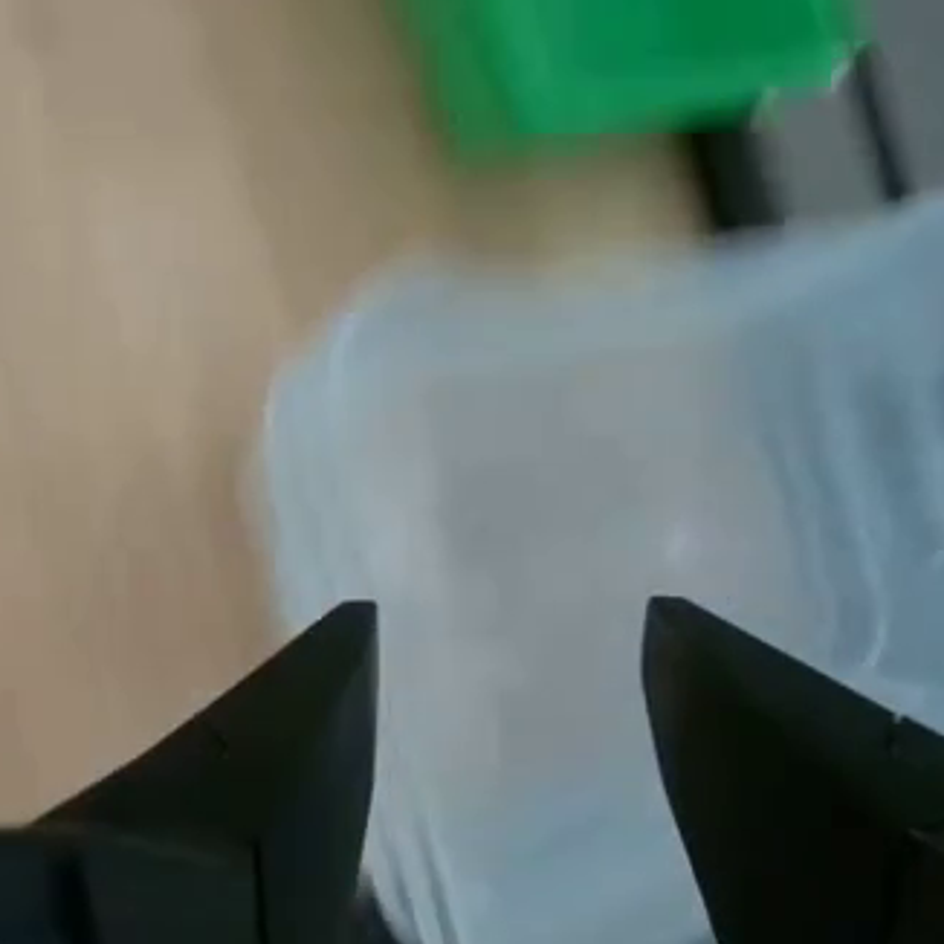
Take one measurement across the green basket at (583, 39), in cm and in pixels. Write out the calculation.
Real size ~ 12.1 cm
Edge pixels: (424, 53), (852, 53)
Size in pixels = 852 - 424 = 428 px
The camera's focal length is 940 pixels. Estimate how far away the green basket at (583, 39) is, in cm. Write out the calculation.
Depth = focal length * real size / size in pixels = 940 * 12.1 / 428 = 26.6 cm
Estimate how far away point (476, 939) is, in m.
0.27
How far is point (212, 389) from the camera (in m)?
0.26
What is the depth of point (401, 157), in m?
0.28
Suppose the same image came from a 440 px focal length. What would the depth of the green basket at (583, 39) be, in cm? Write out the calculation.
Depth = focal length * real size / size in pixels = 440 * 12.1 / 428 = 12.4 cm
